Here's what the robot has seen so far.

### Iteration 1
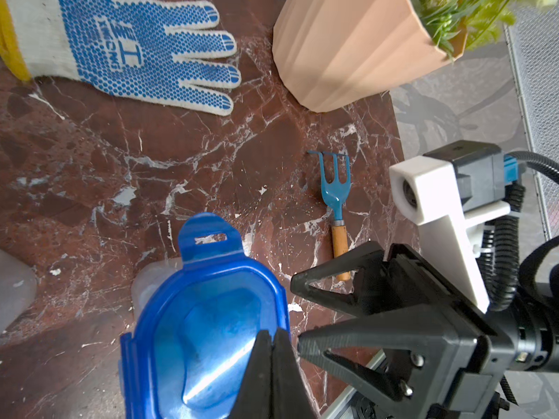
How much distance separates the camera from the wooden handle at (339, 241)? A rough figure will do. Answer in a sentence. From the lens, the wooden handle at (339, 241) is about 37cm away.
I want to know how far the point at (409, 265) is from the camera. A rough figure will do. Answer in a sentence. Seen from the camera, the point at (409, 265) lies at a depth of 17cm.
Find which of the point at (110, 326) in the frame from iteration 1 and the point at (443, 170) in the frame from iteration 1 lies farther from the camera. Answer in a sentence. Ranking the point at (110, 326) in the frame from iteration 1 and the point at (443, 170) in the frame from iteration 1 by depth, the farther comes out as the point at (110, 326) in the frame from iteration 1.

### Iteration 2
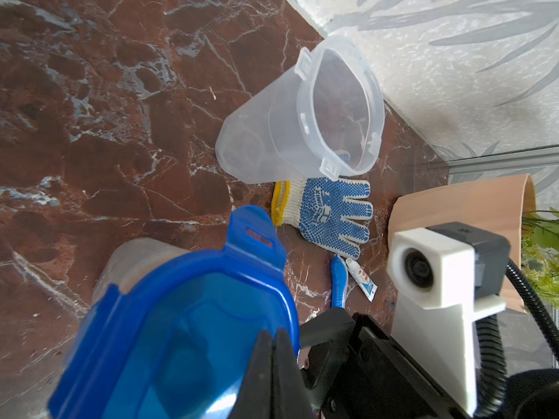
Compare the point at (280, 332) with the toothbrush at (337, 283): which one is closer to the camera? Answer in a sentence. From the camera's viewpoint, the closer of the point at (280, 332) and the toothbrush at (337, 283) is the point at (280, 332).
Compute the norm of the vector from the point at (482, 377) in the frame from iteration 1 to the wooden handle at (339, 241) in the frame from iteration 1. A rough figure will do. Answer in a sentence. The Euclidean distance from the point at (482, 377) in the frame from iteration 1 to the wooden handle at (339, 241) in the frame from iteration 1 measures 25cm.
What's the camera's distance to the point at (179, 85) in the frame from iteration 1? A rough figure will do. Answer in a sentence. The estimated depth of the point at (179, 85) in the frame from iteration 1 from the camera is 26cm.
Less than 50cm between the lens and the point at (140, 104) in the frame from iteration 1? yes
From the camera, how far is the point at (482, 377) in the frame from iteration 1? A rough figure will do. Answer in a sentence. The picture puts the point at (482, 377) in the frame from iteration 1 at a depth of 12cm.
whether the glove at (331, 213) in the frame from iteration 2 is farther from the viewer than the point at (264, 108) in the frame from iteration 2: yes
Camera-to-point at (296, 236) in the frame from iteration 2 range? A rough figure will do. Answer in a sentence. The point at (296, 236) in the frame from iteration 2 sits 31cm from the camera.
